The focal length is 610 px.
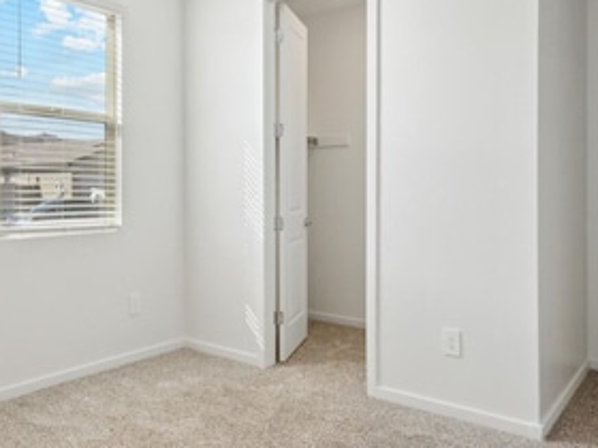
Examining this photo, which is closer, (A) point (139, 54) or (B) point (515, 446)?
(B) point (515, 446)

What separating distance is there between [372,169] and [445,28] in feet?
2.58

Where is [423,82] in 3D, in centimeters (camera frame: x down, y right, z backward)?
(-73, 60, -319)

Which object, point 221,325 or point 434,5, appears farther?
point 221,325

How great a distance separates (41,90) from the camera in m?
3.19

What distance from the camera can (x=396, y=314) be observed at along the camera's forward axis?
3.34 meters

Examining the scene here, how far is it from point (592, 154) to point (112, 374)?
321cm

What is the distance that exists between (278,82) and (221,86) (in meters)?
0.38

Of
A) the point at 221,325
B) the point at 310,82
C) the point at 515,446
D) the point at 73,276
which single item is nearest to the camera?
the point at 515,446

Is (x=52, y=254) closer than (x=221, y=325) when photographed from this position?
Yes

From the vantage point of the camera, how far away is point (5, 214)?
3062 millimetres

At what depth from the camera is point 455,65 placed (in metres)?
3.09

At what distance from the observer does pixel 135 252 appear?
383 cm

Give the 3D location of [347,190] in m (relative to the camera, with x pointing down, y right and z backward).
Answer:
(-0.29, 0.36, -5.17)

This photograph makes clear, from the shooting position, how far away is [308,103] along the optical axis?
5.26 meters

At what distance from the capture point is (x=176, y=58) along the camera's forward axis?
159 inches

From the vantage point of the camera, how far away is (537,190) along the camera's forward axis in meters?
2.94

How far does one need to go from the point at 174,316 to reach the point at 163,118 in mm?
1362

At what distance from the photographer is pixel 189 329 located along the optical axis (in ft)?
13.9

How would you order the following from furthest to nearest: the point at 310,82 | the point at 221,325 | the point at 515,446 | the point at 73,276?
the point at 310,82
the point at 221,325
the point at 73,276
the point at 515,446

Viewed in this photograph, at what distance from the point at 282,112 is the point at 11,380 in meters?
2.28

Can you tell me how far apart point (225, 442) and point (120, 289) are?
1.39 m

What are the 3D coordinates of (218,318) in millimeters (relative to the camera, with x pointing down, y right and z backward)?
(627, -561, -4081)
